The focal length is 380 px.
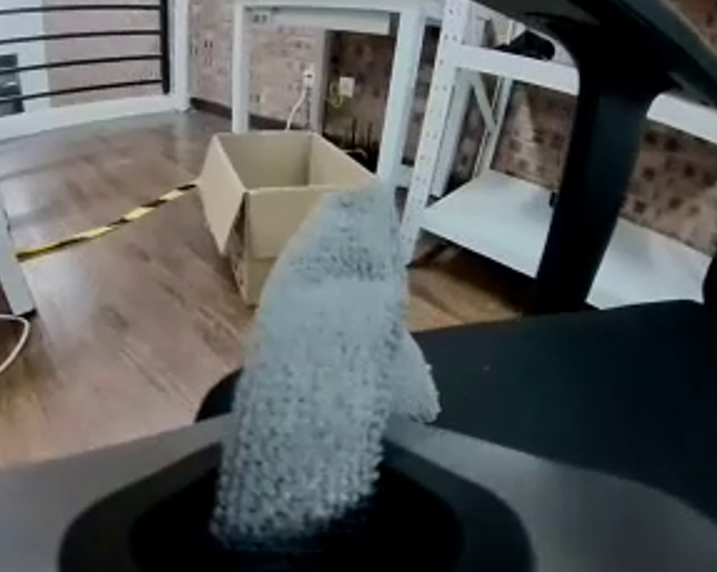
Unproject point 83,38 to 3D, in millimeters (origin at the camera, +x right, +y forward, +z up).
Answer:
(-1796, 1756, 1587)

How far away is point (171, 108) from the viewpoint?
7.559 feet

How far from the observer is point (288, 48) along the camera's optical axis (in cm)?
176.4

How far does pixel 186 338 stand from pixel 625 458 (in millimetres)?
786

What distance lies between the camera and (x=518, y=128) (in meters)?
1.33

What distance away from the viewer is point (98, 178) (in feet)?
4.24

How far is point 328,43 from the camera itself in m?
1.58

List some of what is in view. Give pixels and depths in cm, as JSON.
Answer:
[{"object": "seat", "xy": [648, 368], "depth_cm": 19.1}, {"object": "cloth", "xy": [323, 358], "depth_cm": 8.1}]

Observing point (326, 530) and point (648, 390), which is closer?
point (326, 530)

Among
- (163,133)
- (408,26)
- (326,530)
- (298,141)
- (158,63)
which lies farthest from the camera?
(158,63)

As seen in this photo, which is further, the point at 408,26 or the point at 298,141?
the point at 298,141

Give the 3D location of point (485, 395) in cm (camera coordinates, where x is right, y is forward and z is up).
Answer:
(5.1, 15.0, -4.4)

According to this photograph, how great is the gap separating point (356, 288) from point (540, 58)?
0.92m

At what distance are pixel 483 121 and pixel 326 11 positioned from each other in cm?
74.7

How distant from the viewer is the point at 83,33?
167.7 cm

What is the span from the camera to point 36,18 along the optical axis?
1.47 meters

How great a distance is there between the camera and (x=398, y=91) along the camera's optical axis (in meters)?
0.96

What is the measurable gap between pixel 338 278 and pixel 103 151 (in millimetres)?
2022
